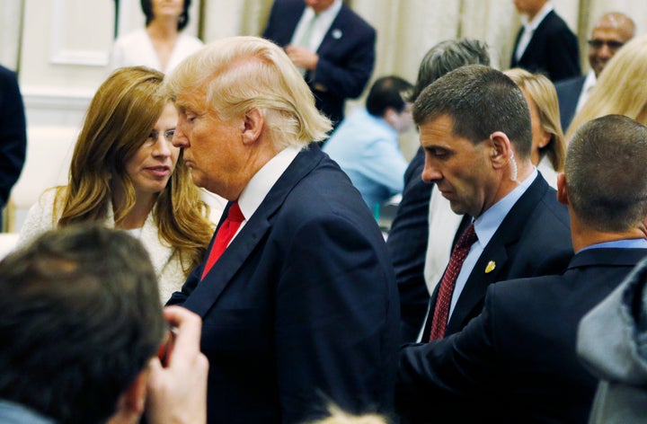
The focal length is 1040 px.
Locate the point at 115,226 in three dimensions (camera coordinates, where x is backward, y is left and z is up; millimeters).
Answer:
(-2941, 591, -42)

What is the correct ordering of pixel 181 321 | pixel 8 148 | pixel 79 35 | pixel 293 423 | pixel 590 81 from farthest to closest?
pixel 79 35 > pixel 590 81 > pixel 8 148 > pixel 293 423 > pixel 181 321

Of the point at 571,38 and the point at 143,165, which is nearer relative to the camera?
the point at 143,165

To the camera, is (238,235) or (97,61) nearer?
(238,235)

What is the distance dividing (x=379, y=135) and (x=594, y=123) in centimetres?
303

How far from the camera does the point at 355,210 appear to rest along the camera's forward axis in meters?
2.12

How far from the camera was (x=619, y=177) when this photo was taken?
2082 millimetres

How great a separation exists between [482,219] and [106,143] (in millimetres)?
1062

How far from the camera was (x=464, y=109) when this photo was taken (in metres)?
2.59

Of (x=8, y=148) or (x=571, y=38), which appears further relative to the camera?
(x=571, y=38)

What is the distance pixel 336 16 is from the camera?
236 inches

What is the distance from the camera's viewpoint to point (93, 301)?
3.93 feet

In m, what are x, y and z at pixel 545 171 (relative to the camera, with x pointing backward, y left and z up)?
(-3.20, -0.68, 0.13)

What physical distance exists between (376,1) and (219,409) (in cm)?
555

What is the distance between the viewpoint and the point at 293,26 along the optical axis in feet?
20.1

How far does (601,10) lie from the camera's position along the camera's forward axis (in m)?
7.30

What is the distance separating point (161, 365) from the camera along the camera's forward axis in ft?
5.59

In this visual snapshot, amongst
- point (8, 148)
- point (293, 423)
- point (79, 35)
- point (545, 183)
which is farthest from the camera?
point (79, 35)

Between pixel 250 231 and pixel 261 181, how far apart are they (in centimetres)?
14

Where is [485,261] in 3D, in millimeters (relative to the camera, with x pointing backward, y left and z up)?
(-2467, -387, -119)

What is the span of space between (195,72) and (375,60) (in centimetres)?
453

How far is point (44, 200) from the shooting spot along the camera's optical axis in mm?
3008

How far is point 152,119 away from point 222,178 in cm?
62
